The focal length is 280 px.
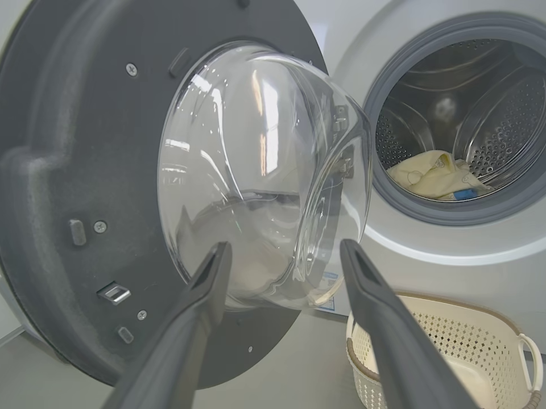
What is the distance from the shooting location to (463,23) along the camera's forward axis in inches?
15.60

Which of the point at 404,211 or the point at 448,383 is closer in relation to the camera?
the point at 448,383

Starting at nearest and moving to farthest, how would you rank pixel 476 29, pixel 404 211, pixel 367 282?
pixel 367 282, pixel 476 29, pixel 404 211

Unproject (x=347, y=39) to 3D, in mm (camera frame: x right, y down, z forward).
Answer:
(123, -270, 459)

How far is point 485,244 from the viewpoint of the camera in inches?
19.68

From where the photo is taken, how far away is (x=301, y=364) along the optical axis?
0.568 metres

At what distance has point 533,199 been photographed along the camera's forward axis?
0.440m

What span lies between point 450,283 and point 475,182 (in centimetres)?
21.5

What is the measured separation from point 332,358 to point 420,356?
0.605m

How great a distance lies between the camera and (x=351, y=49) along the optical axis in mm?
471

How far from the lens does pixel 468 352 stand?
51.5 centimetres

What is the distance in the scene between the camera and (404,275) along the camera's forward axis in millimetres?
594

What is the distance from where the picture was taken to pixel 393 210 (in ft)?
1.843

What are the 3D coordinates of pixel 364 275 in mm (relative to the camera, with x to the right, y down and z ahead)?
(29, 23, 87)

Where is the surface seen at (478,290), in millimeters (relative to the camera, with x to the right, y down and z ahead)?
(418, 176, 537)

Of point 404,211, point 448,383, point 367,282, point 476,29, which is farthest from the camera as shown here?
point 404,211

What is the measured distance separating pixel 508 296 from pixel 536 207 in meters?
0.191

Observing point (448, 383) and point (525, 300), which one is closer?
point (448, 383)

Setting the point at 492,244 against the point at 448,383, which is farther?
the point at 492,244

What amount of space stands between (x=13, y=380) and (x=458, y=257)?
888mm

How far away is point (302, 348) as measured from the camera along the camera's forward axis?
1.974 feet

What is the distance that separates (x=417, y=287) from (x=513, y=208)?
0.240m

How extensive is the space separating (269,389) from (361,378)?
182 mm
